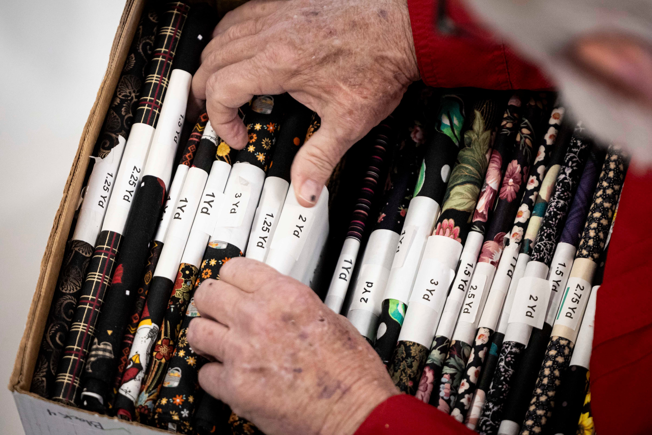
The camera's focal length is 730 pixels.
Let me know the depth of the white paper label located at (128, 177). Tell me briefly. About 19.4 inches from the camera.
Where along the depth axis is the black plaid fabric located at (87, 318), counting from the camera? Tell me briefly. About 18.2 inches.
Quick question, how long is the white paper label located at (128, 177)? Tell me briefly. Around 3.0 inches long.
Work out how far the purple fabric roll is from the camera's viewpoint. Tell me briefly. Roughly 18.3 inches from the viewpoint.
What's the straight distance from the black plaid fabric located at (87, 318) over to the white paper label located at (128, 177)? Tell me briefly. ~3.8 inches
